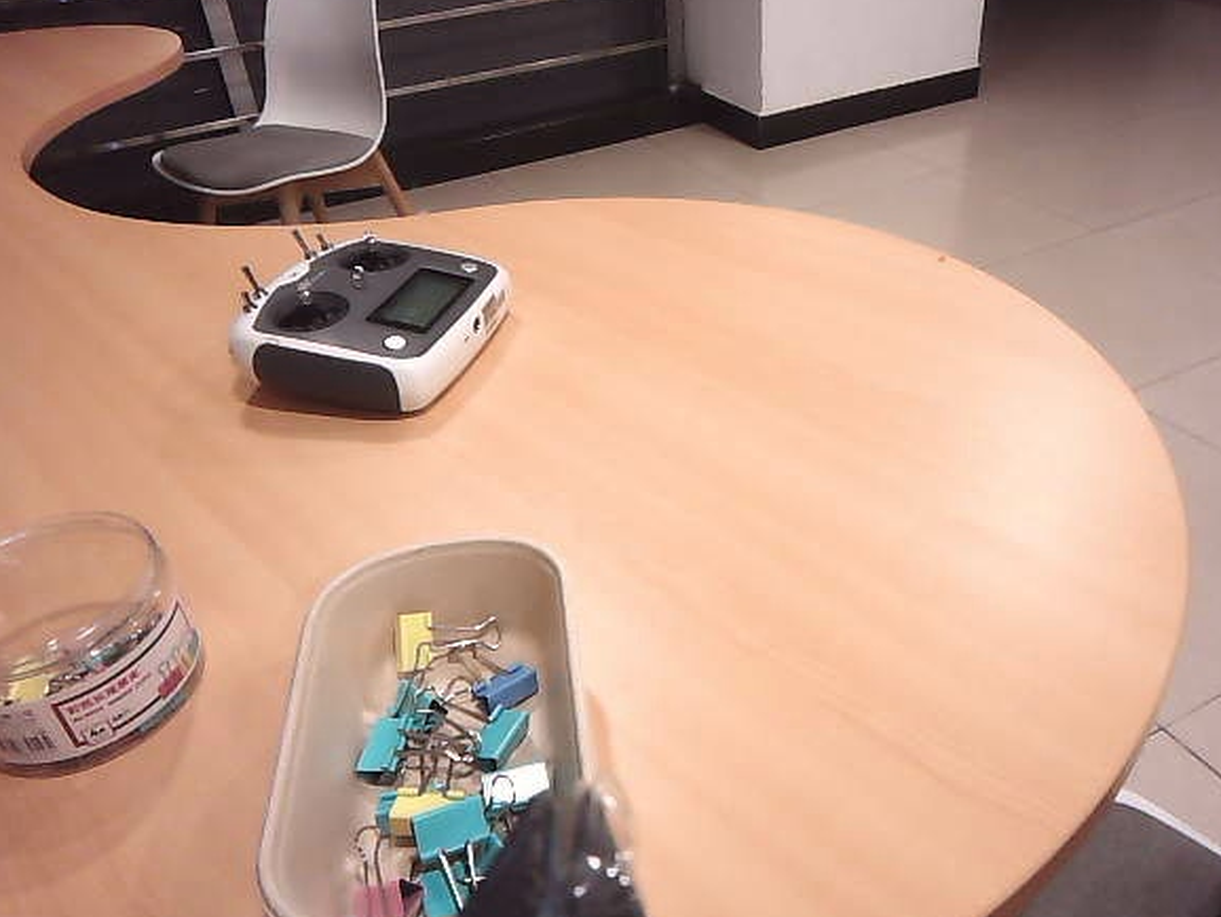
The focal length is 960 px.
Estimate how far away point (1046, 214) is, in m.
2.754
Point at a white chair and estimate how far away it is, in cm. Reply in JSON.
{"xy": [305, 64], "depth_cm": 220.8}
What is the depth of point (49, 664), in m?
0.397
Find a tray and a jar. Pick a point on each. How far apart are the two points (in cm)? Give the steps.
Tray: pixel (328, 666), depth ≈ 40.6 cm
Jar: pixel (74, 643), depth ≈ 40.8 cm
Difference in the image plane ≈ 10.8 cm
Depth difference = 40.8 - 40.6 = 0.2 cm
Distance = √(difference in the image plane² + depth difference²) = √(10.8² + 0.2²) = 10.8 cm
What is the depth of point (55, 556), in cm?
45.1
